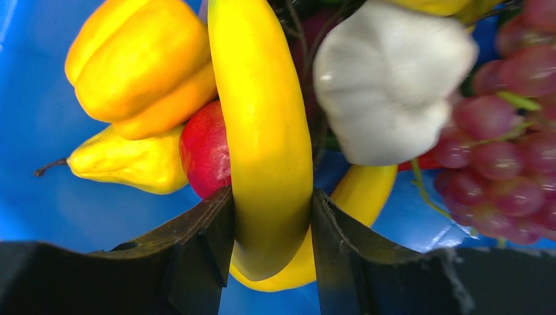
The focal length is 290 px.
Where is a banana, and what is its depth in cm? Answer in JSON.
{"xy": [258, 82], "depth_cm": 11.0}
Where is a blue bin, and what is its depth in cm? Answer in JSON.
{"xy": [74, 212], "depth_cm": 19.1}
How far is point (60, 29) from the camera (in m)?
0.160
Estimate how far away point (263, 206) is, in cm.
12.2
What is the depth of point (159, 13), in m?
0.143
